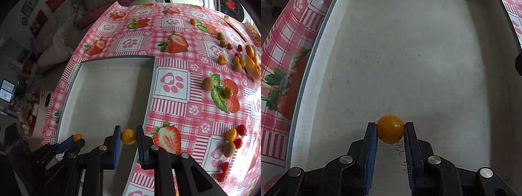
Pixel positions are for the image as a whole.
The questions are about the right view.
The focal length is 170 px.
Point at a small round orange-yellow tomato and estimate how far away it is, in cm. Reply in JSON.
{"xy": [390, 129], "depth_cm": 11.4}
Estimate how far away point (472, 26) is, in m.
0.190
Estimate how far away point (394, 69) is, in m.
0.165
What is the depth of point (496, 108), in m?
0.148
